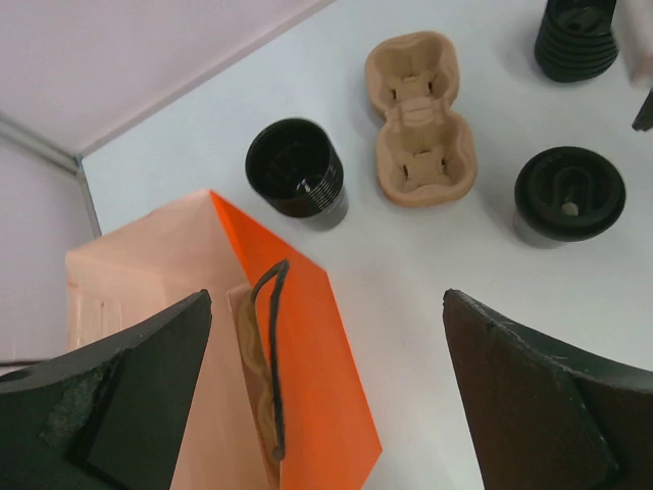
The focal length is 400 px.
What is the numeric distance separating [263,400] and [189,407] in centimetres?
31.9

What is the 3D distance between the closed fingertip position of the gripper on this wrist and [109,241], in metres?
0.197

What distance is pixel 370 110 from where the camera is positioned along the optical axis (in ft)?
1.753

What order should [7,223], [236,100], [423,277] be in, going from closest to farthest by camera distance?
[423,277] < [7,223] < [236,100]

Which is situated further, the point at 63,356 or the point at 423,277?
the point at 423,277

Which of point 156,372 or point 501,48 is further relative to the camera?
point 501,48

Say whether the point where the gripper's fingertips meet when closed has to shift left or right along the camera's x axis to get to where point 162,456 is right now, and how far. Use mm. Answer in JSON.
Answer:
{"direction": "left", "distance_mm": 43}

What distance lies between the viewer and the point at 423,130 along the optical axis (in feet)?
1.471

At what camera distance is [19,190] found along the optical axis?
0.550 meters

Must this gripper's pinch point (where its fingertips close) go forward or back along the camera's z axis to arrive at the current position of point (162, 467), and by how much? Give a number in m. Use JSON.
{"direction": "back", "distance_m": 0.044}

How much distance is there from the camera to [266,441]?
0.415 meters

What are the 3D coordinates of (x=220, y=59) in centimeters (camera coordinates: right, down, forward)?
(-17.2, -29.7, 62.5)

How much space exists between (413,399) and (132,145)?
1.821 feet

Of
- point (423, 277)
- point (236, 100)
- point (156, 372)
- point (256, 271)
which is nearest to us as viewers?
point (156, 372)

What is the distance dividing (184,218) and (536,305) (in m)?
0.365

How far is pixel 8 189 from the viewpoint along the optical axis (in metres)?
0.531

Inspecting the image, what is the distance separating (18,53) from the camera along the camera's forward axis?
50.1 cm

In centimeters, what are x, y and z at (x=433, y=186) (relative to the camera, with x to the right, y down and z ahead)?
(10.9, -6.6, 42.3)

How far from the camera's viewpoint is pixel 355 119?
0.537 metres

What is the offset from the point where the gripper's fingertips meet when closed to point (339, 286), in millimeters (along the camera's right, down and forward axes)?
(13, 28, 334)

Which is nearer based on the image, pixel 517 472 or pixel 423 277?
pixel 517 472

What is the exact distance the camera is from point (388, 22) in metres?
0.564

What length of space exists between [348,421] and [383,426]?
4.55 inches

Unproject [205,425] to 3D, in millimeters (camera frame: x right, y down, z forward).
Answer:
(-110, 156, 349)

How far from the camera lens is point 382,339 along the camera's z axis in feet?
1.496

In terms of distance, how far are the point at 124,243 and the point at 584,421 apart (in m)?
0.289

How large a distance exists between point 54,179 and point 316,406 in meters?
0.599
